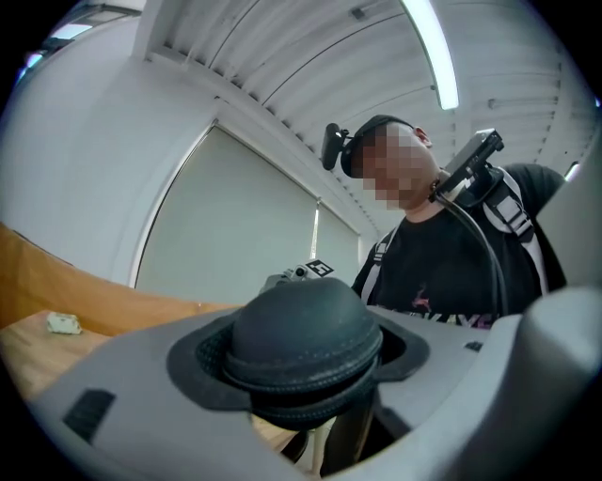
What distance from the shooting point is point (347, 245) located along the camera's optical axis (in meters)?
2.665

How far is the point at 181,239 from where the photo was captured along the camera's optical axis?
2.575 ft

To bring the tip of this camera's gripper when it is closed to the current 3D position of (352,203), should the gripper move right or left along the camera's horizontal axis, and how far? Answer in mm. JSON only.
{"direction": "right", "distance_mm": 921}

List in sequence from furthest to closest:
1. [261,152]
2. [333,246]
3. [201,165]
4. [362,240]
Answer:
[362,240]
[333,246]
[261,152]
[201,165]

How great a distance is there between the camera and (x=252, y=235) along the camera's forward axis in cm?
122.2

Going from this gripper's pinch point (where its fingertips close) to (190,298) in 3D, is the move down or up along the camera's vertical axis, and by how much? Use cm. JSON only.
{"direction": "down", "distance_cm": 33.8}

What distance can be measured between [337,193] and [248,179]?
1377 mm

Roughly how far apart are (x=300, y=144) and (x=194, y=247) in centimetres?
156.9

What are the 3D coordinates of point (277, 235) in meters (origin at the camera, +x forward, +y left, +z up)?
(1.442, 0.244, 0.044)

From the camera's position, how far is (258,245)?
124.9cm

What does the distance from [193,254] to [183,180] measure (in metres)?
0.552

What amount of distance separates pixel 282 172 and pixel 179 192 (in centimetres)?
113.6

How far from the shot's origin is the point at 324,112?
1.166m

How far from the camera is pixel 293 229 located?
5.355ft

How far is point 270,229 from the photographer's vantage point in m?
1.378

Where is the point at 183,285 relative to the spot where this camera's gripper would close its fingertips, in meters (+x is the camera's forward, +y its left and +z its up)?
(0.640, 0.780, -0.246)

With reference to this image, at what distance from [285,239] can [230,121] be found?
52.27 inches

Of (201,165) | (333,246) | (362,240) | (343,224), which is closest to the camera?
(201,165)

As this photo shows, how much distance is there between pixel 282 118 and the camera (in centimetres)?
128.0

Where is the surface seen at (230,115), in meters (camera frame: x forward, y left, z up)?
(1.004, 0.672, 1.190)

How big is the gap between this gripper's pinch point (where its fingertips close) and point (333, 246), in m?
2.204

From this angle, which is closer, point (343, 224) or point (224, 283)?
point (224, 283)

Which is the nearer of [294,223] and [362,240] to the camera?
[294,223]

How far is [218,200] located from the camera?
3.361 ft

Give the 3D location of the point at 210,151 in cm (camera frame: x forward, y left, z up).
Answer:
(98.7, 79.2, 76.5)

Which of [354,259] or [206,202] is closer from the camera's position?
[206,202]

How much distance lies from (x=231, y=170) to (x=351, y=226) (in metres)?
2.445
